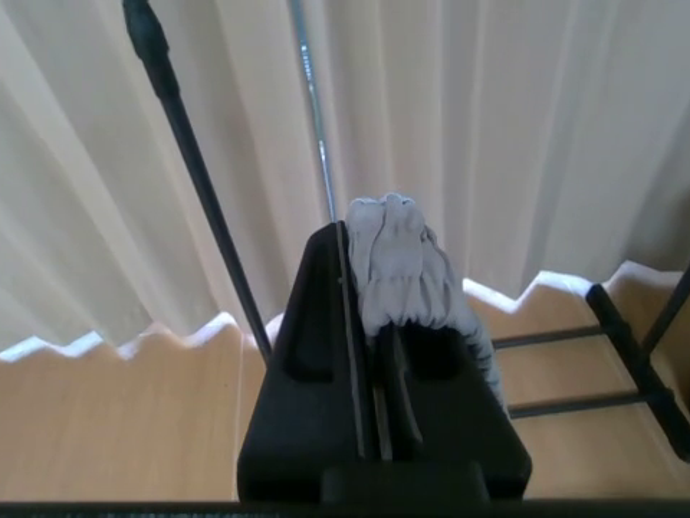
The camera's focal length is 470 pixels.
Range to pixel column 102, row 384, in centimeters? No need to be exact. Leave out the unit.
117
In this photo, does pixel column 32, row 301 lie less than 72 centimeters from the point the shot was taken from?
no
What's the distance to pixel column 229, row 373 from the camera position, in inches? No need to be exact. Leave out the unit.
46
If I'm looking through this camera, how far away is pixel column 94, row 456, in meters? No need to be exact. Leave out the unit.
1.05
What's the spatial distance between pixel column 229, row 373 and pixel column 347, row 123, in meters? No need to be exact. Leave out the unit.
0.68
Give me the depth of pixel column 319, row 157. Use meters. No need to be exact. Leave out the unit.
0.86
